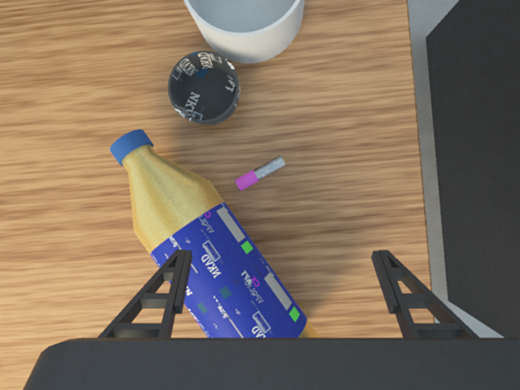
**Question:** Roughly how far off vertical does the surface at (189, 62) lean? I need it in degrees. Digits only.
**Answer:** 4

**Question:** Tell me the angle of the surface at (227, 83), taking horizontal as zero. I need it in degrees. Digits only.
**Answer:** 1

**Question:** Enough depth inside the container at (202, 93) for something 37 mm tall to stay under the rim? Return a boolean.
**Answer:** false

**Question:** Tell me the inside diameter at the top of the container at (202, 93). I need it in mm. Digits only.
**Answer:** 53

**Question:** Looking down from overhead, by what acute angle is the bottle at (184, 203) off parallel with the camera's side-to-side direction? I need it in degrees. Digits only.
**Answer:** 54

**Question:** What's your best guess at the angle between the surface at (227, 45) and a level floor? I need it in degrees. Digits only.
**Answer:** 89

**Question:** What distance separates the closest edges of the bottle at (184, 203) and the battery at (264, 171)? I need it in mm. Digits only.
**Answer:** 19

